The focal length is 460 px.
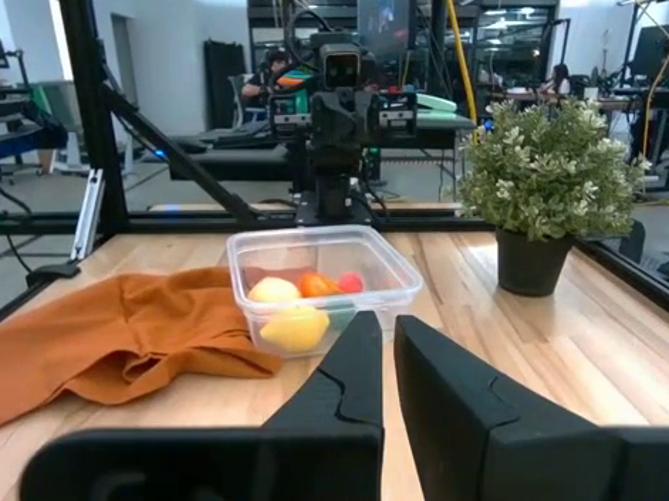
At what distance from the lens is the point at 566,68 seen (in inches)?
175.24

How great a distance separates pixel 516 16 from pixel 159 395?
17.136ft

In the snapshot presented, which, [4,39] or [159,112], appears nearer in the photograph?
[4,39]

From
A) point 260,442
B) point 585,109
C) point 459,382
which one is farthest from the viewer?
point 585,109

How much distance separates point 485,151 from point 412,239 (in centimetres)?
24.1

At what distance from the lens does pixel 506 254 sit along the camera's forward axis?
0.523 meters

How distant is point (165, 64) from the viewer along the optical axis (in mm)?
4563

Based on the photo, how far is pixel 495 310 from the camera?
50.4cm

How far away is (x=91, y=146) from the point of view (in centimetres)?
68.3

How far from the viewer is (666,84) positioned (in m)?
3.736

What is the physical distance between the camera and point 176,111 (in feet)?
15.456

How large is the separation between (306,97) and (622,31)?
5054mm

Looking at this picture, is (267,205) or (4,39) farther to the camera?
(4,39)

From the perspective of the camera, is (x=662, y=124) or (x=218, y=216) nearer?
(x=218, y=216)

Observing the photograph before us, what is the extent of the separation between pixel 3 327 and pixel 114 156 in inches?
13.89

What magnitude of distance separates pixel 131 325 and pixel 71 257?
25.8 centimetres

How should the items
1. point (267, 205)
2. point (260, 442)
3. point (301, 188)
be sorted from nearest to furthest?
1. point (260, 442)
2. point (267, 205)
3. point (301, 188)

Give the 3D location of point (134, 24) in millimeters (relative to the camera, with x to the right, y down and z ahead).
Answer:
(-1914, -2157, 4406)

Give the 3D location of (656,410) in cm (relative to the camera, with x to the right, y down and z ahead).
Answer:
(24.8, 12.3, 35.2)

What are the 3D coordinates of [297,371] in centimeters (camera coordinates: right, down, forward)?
(-3.2, 10.4, 39.6)

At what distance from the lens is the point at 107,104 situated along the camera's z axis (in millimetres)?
666

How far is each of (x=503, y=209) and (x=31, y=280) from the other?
557 millimetres

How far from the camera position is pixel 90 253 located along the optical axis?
0.663 m
